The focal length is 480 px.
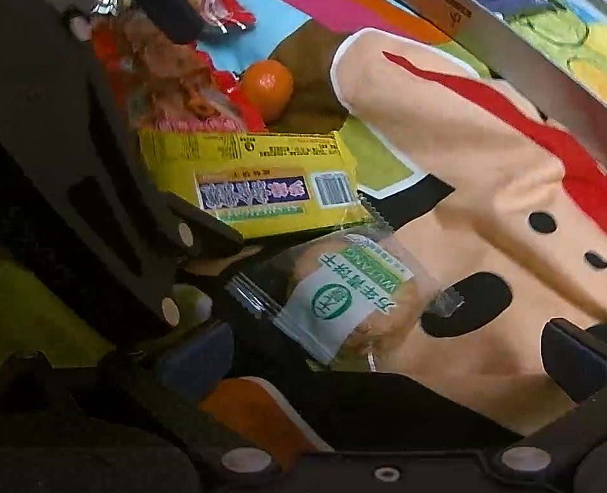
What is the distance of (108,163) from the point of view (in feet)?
0.36

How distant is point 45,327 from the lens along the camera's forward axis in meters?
0.14

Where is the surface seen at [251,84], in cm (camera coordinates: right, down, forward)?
(-3.0, -8.5, 24.5)

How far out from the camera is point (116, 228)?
0.10 meters

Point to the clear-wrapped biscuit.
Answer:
[357,298]

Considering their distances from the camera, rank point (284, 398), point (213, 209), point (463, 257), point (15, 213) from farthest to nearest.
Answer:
1. point (463, 257)
2. point (213, 209)
3. point (284, 398)
4. point (15, 213)

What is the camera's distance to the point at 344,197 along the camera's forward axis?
222 millimetres

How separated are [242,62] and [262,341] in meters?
0.18

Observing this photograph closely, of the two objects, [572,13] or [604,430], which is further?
[572,13]

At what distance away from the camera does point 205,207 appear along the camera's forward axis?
0.603ft

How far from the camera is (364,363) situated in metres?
0.16

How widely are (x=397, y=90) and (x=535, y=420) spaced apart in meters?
0.18

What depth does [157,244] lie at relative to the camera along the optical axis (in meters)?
0.12

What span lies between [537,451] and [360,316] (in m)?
0.11

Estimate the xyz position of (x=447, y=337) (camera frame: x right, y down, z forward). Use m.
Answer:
(0.057, 0.038, 0.185)

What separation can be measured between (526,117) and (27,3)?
0.808 ft

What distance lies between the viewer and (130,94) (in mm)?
218

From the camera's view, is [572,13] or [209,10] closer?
[209,10]
